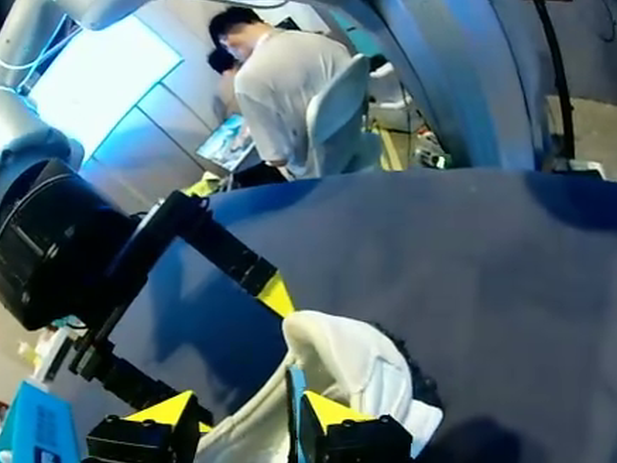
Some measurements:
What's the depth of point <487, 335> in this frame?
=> 7.3 in
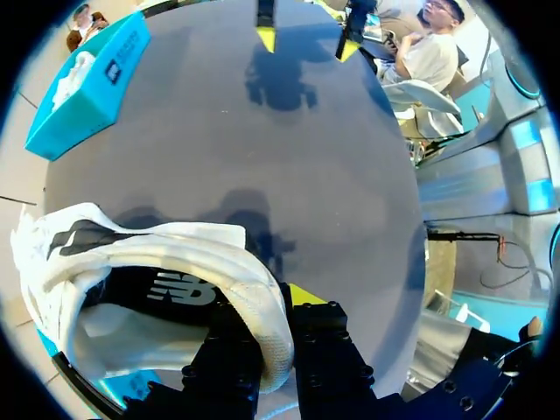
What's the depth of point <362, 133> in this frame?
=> 12.6 in
